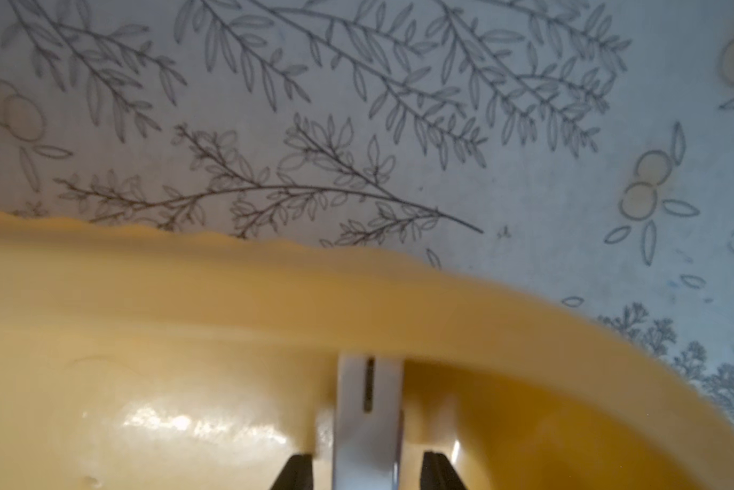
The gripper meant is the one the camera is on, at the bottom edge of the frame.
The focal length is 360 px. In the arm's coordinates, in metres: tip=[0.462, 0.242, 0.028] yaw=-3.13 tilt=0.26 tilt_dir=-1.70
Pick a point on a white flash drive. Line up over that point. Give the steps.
White flash drive: at (367, 448)
Where the gripper would land: (369, 472)
Offset right in the image ~ -0.001 m
Offset up in the image ~ 0.012 m
Image right, in the arm's axes = (cos(yaw), sin(yaw)) = (cos(-3.13), sin(-3.13)) = (-1.000, -0.012)
Image up, in the arm's axes = (-sin(yaw), cos(yaw)) = (0.012, -1.000)
Move = offset right * image right + offset up * image up = -0.001 * (-1.000, -0.012) + 0.012 * (0.012, -1.000) = (0.001, -0.012) m
Goal = tip + move = (0.462, 0.242) + (0.001, -0.012) = (0.463, 0.230) m
Length of the move = sqrt(0.001**2 + (-0.012)**2) = 0.012 m
Lined up already (within 0.02 m)? 0.012 < 0.02, so yes
